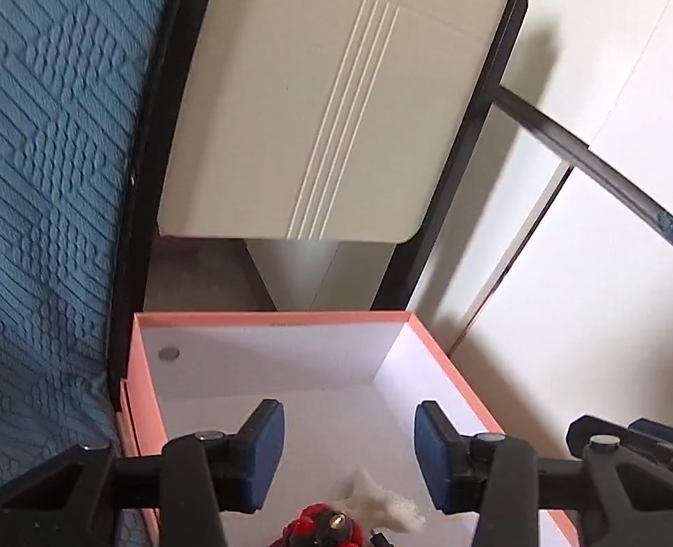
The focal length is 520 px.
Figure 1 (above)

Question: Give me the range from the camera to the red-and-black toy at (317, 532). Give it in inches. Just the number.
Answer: 14.2

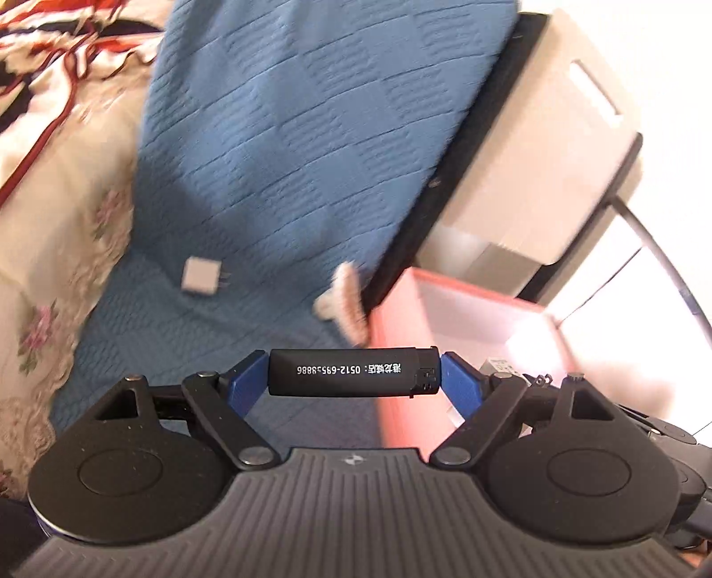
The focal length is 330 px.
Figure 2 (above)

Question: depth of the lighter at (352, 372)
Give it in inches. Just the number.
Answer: 4.8

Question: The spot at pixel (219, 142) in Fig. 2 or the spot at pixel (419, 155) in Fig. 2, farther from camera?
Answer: spot at pixel (419, 155) in Fig. 2

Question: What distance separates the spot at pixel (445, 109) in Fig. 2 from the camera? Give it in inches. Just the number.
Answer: 13.4

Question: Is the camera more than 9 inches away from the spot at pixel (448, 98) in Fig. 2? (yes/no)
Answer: Yes

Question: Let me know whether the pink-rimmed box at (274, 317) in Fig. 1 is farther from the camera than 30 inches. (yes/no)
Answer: No

